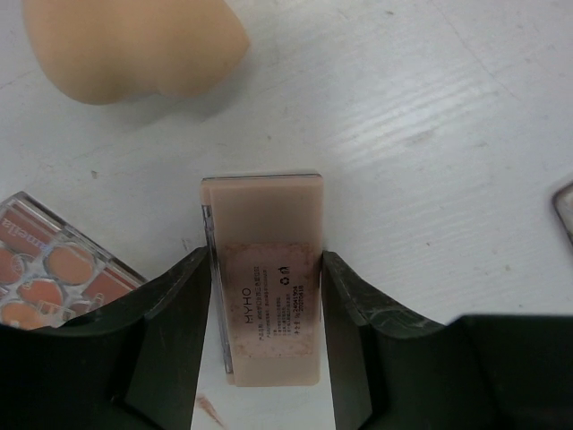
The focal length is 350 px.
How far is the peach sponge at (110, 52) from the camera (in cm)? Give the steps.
True span ~ 5.5 cm
Opposite edges: (34, 52), (245, 52)
Span in pixels = 245 - 34 = 211 px
Distance from the camera = focal length * true span / span in pixels = 350 * 5.5 / 211 = 9.1 cm
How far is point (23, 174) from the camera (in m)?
0.134
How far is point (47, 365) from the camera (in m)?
0.047
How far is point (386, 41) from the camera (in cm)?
11.7
